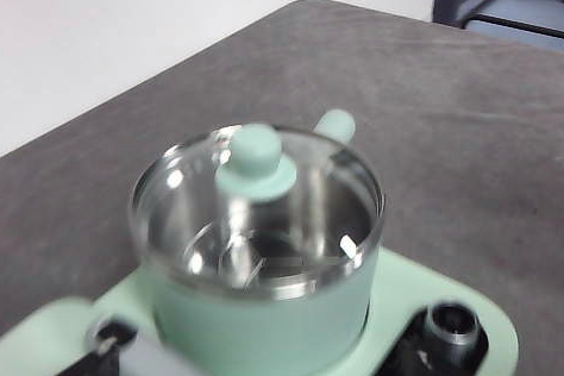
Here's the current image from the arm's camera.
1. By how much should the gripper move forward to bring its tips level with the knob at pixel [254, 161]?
19.3 cm
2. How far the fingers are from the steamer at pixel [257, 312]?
16.7 cm
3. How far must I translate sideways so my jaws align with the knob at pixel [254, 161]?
left by 0.4 cm
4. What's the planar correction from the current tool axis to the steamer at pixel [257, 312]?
left by 0.2 cm and down by 7.3 cm
